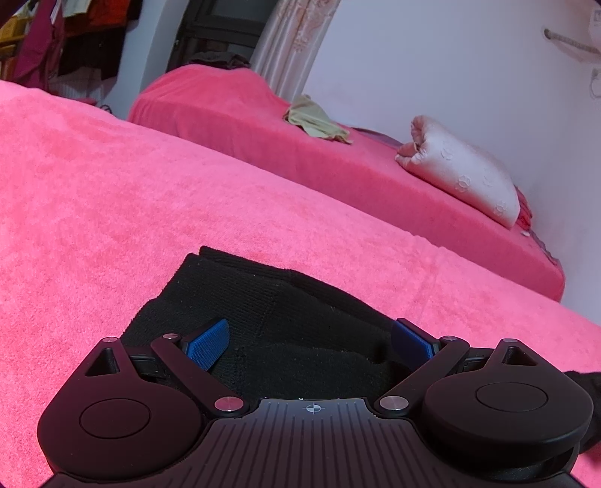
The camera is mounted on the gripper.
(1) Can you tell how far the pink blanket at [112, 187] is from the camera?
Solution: 0.210 m
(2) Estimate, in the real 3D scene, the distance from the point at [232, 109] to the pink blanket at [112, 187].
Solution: 0.630 m
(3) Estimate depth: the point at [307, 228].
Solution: 0.277 m
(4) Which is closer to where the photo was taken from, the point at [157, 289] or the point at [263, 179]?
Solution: The point at [157, 289]
